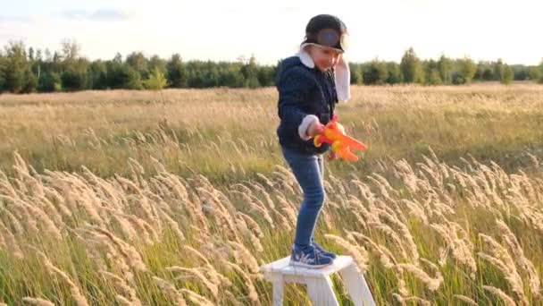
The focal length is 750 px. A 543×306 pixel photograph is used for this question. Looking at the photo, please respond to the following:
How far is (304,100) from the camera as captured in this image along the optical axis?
131 inches

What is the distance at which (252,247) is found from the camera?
4773mm

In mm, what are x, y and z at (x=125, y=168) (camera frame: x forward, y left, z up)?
(10227, 1990, -213)

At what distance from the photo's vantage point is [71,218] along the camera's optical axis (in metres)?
5.97

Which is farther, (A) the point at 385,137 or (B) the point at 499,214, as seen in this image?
(A) the point at 385,137

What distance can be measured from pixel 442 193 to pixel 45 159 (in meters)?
7.35

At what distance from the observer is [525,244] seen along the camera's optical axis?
189 inches

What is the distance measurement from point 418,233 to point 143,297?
73.1 inches

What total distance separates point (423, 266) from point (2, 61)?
5831 centimetres

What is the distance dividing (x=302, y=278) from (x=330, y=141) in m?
0.72

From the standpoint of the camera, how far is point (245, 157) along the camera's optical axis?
10117 millimetres

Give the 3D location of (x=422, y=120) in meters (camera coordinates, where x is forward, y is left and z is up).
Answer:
(14.95, -3.01, 0.65)

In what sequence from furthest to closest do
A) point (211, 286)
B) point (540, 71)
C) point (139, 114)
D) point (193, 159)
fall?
point (540, 71), point (139, 114), point (193, 159), point (211, 286)

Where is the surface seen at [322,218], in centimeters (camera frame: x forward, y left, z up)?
(550, -38, -48)

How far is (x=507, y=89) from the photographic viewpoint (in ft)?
143

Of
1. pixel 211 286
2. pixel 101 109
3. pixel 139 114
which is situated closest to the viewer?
pixel 211 286

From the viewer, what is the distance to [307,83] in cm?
332

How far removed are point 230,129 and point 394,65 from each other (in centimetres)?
6040

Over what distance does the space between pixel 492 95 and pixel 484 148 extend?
78.0 ft

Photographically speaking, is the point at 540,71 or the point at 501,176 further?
the point at 540,71

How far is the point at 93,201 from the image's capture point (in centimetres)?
495

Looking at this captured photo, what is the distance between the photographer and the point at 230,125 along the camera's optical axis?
46.0ft
